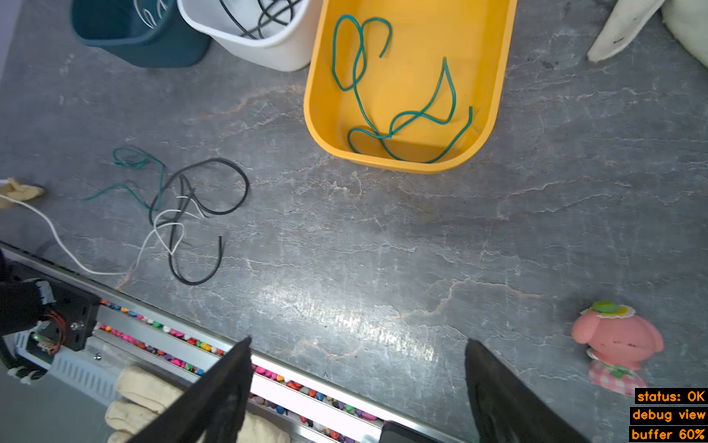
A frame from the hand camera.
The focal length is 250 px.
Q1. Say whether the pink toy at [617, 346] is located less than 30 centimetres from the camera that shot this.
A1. yep

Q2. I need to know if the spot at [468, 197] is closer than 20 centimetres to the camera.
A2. nope

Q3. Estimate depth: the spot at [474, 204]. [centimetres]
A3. 25.2 centimetres

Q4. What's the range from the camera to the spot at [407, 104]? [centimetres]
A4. 27.0 centimetres

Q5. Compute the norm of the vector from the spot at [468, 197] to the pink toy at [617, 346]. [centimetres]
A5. 15.3 centimetres

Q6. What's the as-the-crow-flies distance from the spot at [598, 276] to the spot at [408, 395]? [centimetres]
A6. 20.6 centimetres

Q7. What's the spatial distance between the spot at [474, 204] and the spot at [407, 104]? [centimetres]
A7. 12.2 centimetres

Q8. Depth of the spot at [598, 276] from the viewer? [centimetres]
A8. 22.5 centimetres

